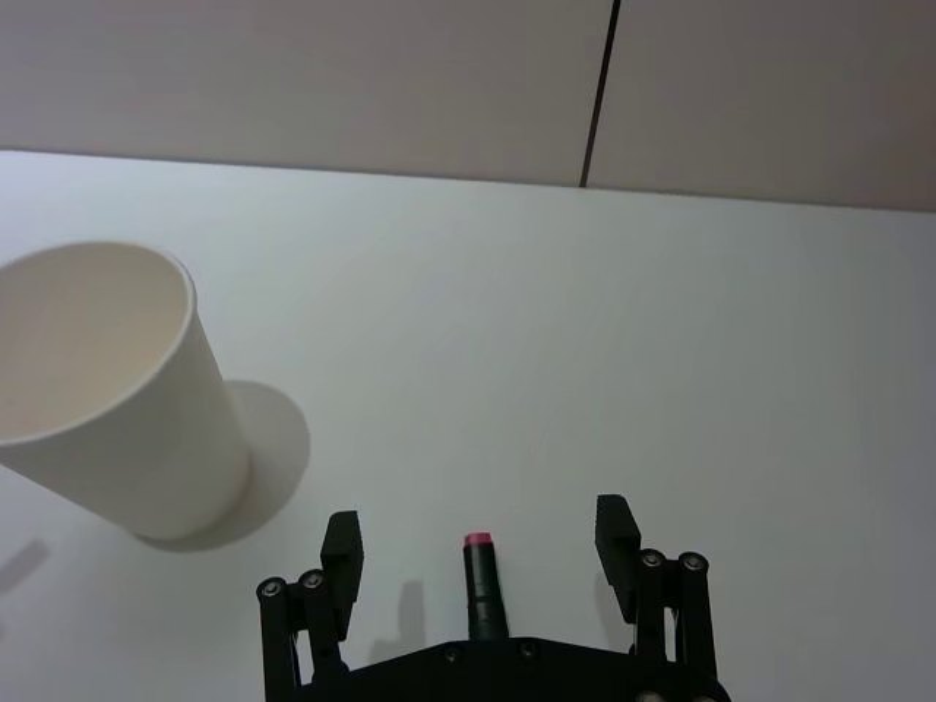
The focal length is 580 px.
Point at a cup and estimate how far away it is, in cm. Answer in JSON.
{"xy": [119, 420], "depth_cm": 17.9}
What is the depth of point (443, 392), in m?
0.321
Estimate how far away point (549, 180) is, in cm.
42.0
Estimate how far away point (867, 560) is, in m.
0.268
